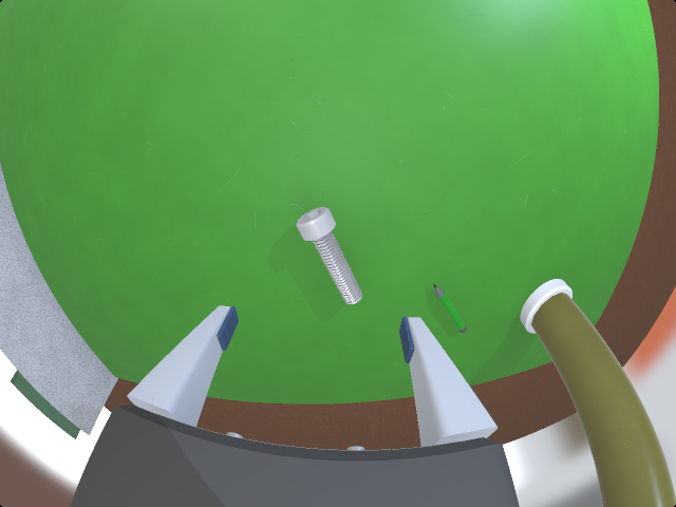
distance from camera to the bolt?
A. 48.0 centimeters
B. 22.8 centimeters
C. 10.8 centimeters
B.
I'm trying to aim at point (138, 157) — tell me the sideways and up/down shift.
A. left 19.5 centimeters, then up 8.1 centimeters
B. left 19.5 centimeters, then down 8.1 centimeters
C. right 19.5 centimeters, then down 8.1 centimeters
D. right 19.5 centimeters, then up 8.1 centimeters
A.
Under 34 centimeters from my fingertips to the pen?
A. No
B. Yes
B.
Left/right offset of point (149, 42) with respect to the end effector?
A. right 16.8 centimeters
B. left 16.8 centimeters
B.
